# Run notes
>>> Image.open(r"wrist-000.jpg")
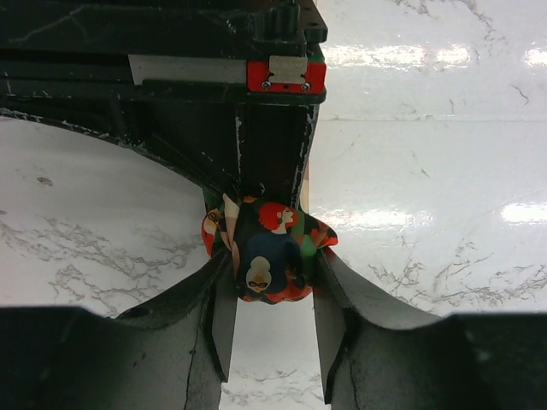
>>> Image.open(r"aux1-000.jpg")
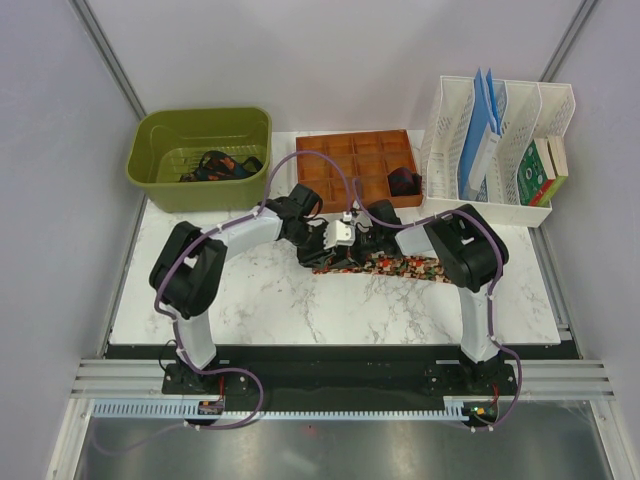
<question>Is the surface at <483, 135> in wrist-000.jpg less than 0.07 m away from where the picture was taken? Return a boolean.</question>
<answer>False</answer>
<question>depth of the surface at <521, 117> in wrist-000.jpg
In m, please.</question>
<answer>Around 0.170 m</answer>
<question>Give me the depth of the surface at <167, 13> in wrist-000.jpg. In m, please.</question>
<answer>Around 0.072 m</answer>
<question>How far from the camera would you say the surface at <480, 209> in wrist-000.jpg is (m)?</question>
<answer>Around 0.180 m</answer>
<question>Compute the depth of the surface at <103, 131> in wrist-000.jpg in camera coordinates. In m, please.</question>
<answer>Around 0.107 m</answer>
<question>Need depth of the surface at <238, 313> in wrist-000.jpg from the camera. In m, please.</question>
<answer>Around 0.185 m</answer>
